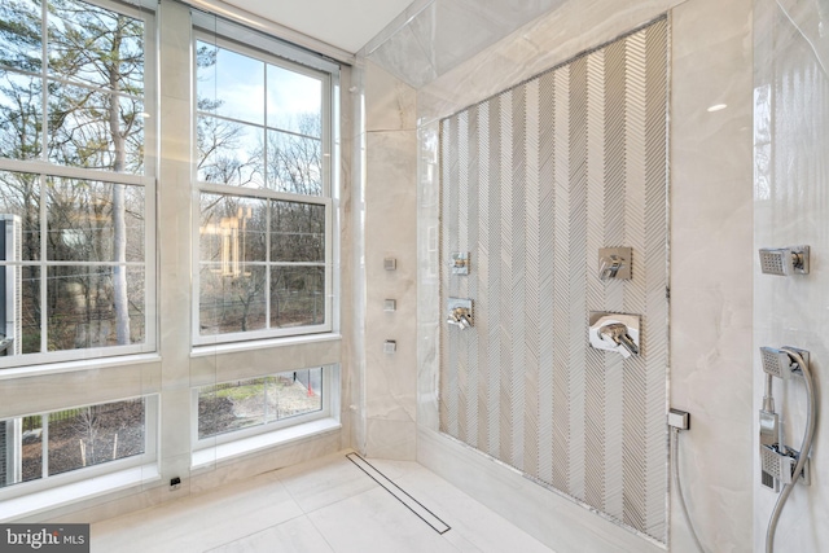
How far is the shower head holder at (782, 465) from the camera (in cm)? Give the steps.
Endpoints: (761, 464), (809, 464)
True size ≈ 13.3 cm
Size in pixels = 809 - 761 = 48 px
Focal length ≈ 380 px
Distance = focal length × true size / size in pixels = 380 × 13.3 / 48 = 105.3 cm
